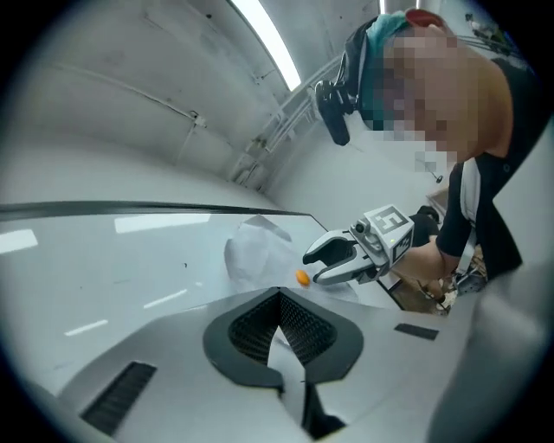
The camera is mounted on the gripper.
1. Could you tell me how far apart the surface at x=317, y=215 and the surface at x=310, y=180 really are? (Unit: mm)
664 millimetres or so.
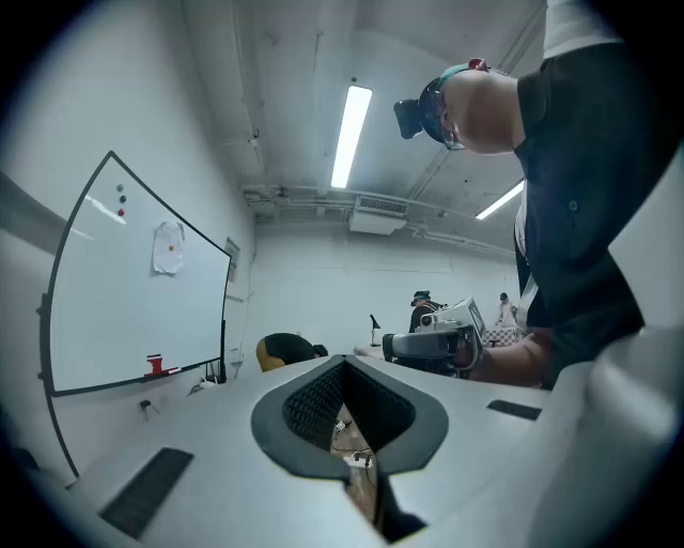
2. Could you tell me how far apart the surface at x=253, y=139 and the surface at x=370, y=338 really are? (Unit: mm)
3343 millimetres or so.
